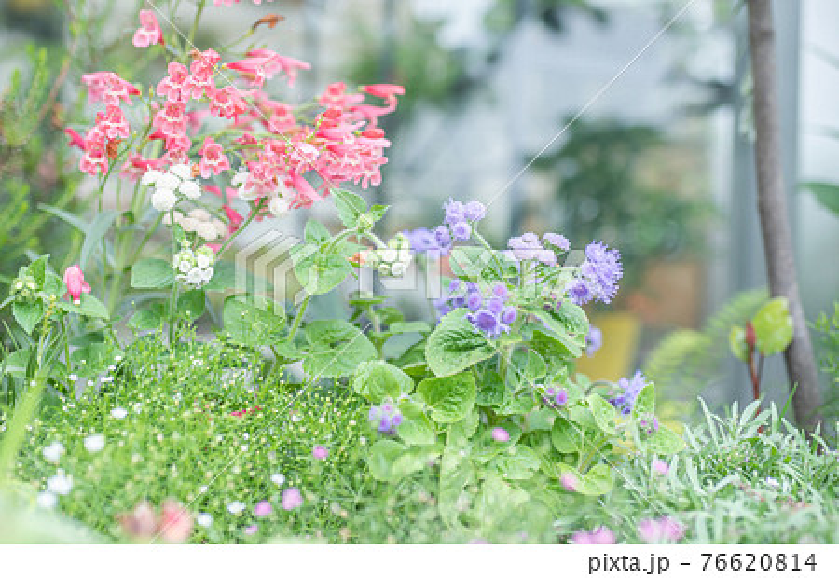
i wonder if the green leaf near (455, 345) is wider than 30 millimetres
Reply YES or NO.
YES
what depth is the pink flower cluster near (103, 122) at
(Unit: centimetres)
It's roughly 94.3 centimetres from the lens.
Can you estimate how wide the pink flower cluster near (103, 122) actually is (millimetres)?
Just about 55 millimetres.
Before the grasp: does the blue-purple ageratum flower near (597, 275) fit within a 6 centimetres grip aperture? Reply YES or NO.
YES
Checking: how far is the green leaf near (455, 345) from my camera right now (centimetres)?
Looks like 87.6 centimetres.
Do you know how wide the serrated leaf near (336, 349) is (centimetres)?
4.8 centimetres
